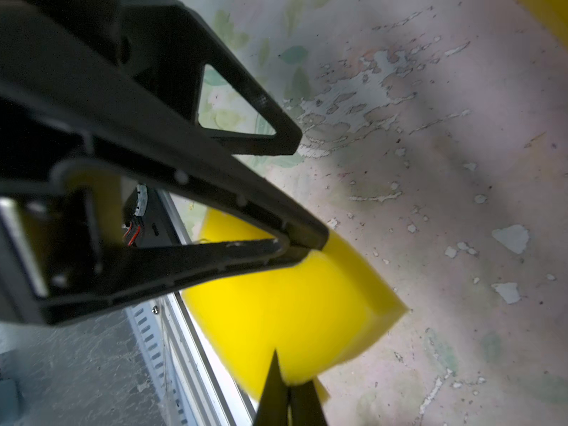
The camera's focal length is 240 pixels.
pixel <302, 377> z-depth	73 mm.
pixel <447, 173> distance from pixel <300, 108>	134 mm.
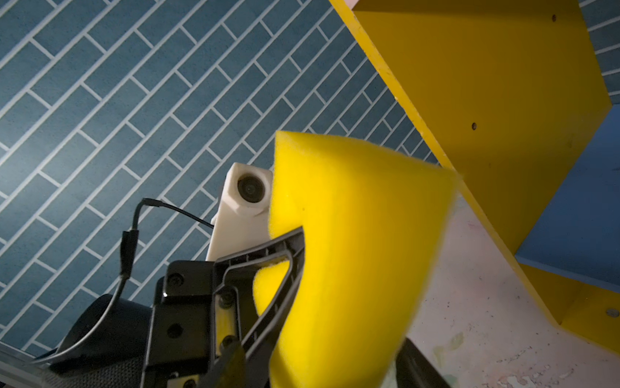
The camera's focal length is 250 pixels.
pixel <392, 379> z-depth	385 mm.
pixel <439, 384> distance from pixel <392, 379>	409 mm.
